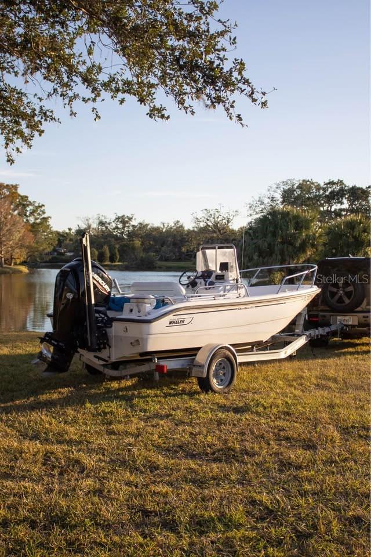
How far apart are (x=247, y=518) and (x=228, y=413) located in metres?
2.40

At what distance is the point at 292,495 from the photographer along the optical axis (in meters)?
3.81

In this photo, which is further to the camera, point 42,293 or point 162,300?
point 42,293

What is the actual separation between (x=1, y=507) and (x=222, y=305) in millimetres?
4291

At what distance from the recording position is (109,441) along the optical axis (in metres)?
4.97

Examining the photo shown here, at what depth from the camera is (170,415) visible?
19.3 feet

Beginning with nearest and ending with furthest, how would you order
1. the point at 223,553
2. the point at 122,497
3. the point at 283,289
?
the point at 223,553, the point at 122,497, the point at 283,289

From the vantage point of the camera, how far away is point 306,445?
192 inches

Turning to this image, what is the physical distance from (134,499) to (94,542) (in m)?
0.57

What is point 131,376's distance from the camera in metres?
7.88

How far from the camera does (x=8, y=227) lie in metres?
62.7

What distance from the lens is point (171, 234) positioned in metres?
77.3

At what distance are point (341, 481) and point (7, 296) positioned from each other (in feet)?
96.3

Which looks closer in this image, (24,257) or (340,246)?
(340,246)

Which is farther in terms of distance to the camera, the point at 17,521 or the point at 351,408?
the point at 351,408

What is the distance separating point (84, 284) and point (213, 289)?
218cm

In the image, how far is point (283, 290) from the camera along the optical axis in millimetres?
9383

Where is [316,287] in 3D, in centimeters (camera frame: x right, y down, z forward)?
(231, 16, 960)

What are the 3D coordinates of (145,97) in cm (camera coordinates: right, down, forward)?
(-55, -249, 752)

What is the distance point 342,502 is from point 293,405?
2477mm

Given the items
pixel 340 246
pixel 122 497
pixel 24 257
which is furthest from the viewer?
pixel 24 257

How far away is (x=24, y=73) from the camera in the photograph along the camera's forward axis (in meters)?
8.20

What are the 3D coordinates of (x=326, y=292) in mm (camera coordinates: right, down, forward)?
(2839, 274, 11000)
